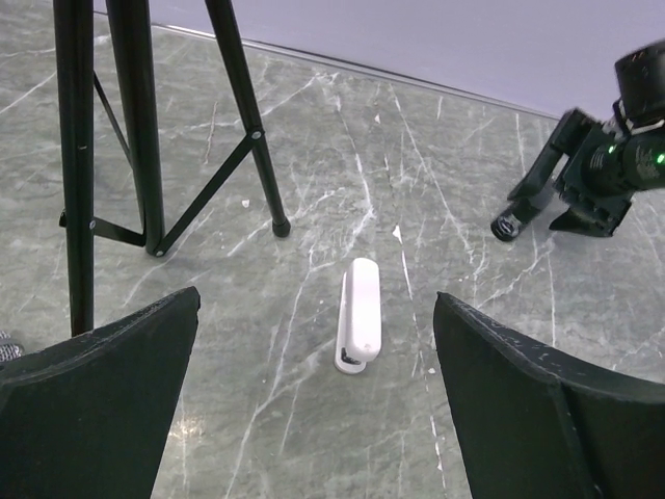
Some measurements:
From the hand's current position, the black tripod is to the left.
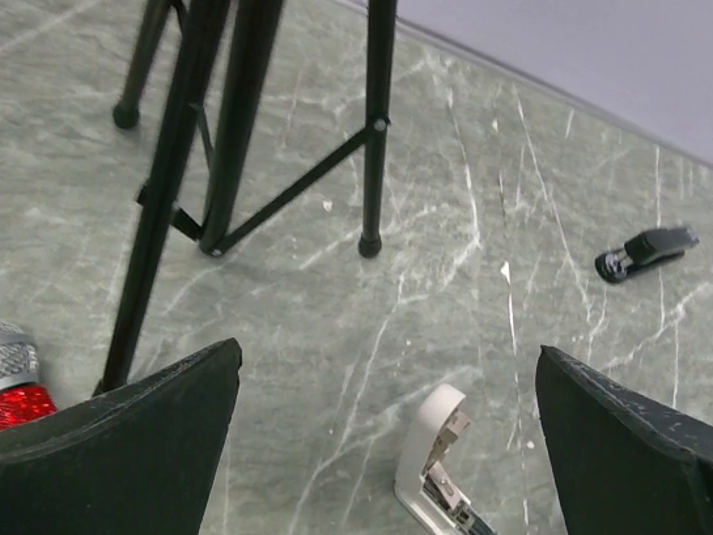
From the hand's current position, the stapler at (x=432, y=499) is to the right.
